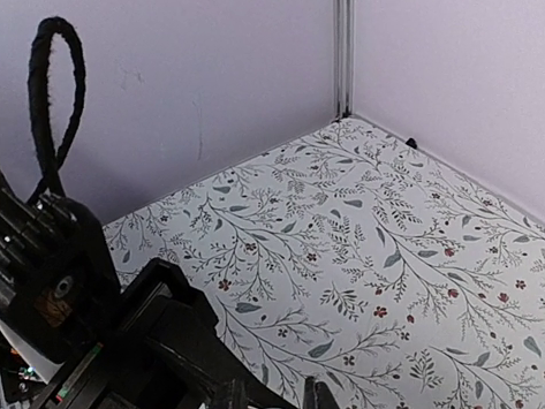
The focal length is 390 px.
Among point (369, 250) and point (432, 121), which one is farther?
point (432, 121)

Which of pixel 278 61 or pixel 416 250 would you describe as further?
pixel 278 61

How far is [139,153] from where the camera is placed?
0.676 meters

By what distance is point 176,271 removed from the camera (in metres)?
0.172

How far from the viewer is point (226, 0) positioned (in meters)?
0.612

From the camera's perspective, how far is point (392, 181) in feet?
2.172

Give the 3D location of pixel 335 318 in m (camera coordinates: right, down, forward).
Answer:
(0.078, 0.140, 0.466)

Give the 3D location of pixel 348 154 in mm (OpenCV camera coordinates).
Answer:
(144, -94, 733)

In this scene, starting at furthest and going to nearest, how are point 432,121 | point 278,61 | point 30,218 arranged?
point 278,61
point 432,121
point 30,218

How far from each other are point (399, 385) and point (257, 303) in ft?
0.669

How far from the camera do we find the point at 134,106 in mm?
622

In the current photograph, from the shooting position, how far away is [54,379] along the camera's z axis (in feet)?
0.417

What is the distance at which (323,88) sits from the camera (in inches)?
33.32

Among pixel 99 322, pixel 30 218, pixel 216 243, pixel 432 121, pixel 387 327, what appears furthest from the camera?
pixel 432 121

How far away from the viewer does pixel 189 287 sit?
0.176m

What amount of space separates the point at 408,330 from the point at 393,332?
1.9 centimetres

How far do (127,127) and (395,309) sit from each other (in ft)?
1.678

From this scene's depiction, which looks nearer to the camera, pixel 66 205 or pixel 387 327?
pixel 66 205

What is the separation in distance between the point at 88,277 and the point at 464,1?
2.150 ft

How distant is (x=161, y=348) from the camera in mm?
134

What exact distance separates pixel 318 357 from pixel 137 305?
12.65 inches

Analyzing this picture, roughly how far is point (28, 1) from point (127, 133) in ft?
0.925

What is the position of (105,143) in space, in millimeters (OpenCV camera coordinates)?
(-286, -104, 626)
